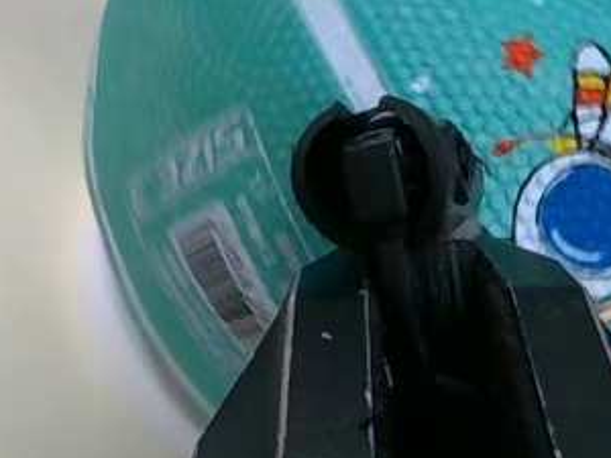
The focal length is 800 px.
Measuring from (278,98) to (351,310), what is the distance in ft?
0.129

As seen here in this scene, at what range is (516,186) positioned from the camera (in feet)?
0.339

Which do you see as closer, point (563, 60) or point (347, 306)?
point (347, 306)

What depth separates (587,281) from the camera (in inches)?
4.19

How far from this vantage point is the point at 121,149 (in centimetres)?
13.0

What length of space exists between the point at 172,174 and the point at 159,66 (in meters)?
0.017

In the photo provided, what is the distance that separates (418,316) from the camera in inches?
3.34

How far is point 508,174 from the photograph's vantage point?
0.103 meters

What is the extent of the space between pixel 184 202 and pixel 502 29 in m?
0.053

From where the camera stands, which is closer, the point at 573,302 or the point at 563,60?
the point at 573,302

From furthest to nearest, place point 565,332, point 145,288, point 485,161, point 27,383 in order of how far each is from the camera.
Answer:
point 27,383 > point 145,288 > point 485,161 > point 565,332

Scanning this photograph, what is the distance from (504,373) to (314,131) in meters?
0.034

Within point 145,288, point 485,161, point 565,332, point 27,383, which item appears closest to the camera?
point 565,332

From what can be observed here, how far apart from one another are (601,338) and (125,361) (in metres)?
0.142

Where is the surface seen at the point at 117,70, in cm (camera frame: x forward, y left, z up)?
(13.1, 3.1, 2.6)

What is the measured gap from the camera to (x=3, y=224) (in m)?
0.193

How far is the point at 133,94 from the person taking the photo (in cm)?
12.7

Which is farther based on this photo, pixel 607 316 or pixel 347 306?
pixel 607 316

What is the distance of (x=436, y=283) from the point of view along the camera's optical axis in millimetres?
87

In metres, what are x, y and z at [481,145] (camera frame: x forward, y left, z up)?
(0.102, -0.023, 0.011)

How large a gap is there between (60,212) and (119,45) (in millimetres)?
84

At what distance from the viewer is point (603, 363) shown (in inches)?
2.71

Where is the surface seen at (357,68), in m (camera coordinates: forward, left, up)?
(0.103, -0.007, 0.021)
